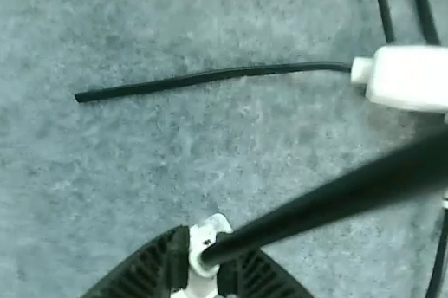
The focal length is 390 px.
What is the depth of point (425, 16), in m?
0.17
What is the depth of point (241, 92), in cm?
18.1
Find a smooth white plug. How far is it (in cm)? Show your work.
Position in the image: (411, 78)
Endpoints: (422, 111), (426, 46)
Span in the image = √((426 − 422)² + (111 − 46)²) = 65 px
True span ≈ 2.5 cm
Depth = focal length × true span / span in the image = 390 × 2.5 / 65 = 15.0 cm
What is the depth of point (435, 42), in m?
0.17
